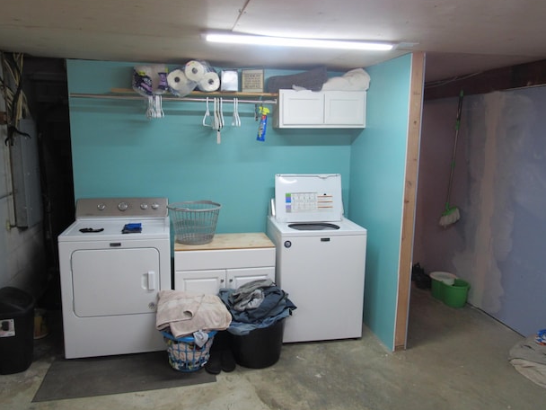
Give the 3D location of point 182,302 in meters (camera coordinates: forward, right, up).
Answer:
(2.74, -0.61, -0.66)

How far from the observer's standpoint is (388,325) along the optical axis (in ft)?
10.3

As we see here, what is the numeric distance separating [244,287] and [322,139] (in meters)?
1.52

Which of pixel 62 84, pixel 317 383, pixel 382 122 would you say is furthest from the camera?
pixel 62 84

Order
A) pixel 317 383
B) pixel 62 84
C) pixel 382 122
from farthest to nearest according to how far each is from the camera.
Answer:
pixel 62 84
pixel 382 122
pixel 317 383

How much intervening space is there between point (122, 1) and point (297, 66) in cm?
183

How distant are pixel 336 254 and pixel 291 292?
17.6 inches

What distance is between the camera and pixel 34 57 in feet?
10.7

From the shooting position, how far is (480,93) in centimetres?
368

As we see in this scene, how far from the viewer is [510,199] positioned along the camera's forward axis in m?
3.43

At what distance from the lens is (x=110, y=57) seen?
3036 millimetres

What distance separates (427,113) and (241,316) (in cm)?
302

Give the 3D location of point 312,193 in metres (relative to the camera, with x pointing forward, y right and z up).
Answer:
(3.49, 0.34, 0.10)

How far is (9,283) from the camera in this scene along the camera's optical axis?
295 centimetres

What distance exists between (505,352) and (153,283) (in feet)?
8.78

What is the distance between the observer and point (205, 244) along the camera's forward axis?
10.2 feet

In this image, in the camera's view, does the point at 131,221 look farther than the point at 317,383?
Yes

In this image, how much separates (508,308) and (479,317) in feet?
0.88

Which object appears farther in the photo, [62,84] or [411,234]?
[62,84]

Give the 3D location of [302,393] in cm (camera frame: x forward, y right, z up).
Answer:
(257, 18, -119)

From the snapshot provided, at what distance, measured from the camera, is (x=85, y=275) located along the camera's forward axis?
9.09 ft

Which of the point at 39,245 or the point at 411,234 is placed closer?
the point at 411,234

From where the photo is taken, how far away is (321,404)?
247 cm
